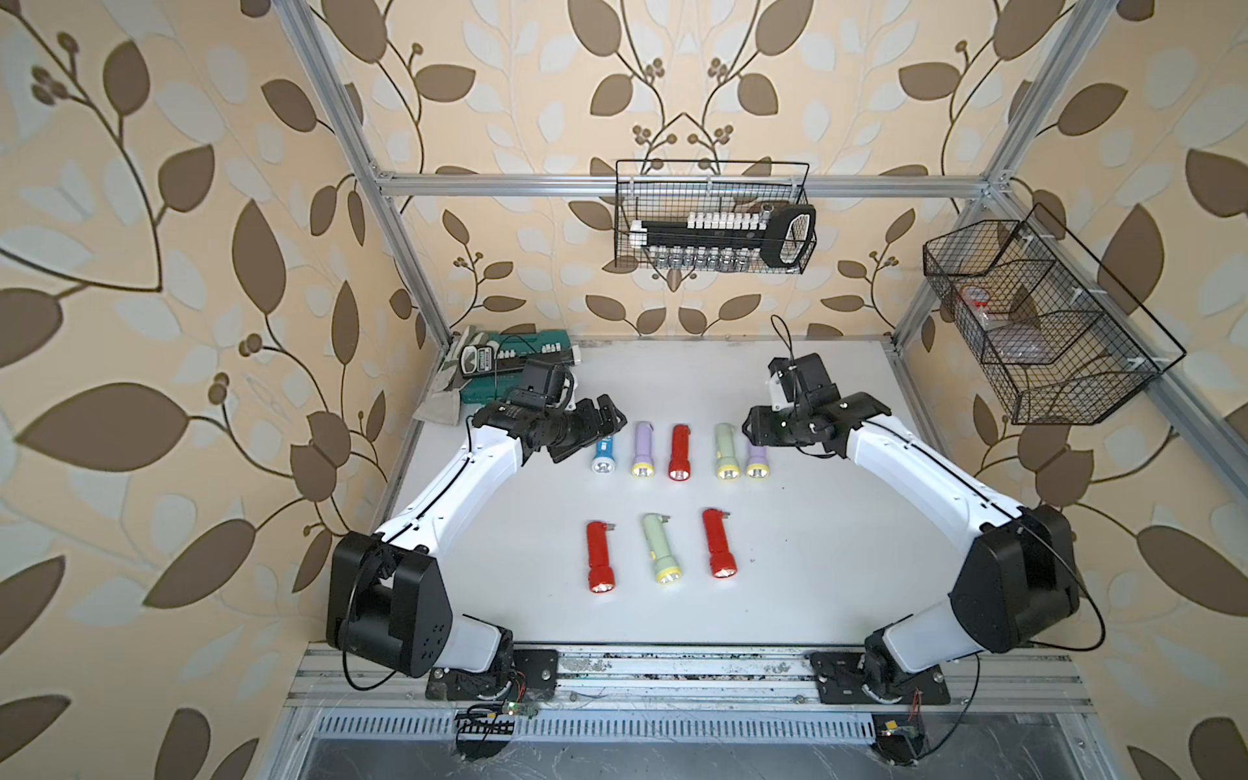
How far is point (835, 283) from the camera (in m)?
1.121
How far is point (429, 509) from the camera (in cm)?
47.3
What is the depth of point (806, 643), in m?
0.794
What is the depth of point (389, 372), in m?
1.029
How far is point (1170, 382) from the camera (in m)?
0.601
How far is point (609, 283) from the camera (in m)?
1.134
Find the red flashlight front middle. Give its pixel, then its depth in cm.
(723, 563), 85.0 cm
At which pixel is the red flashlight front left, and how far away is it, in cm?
(602, 578), 83.4 cm
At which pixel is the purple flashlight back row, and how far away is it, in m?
(642, 467), 0.969 m
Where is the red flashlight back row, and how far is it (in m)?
(679, 469), 0.963 m
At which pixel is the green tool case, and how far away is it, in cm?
(481, 389), 106.6 cm
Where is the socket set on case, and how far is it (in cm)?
(476, 359), 109.9 cm
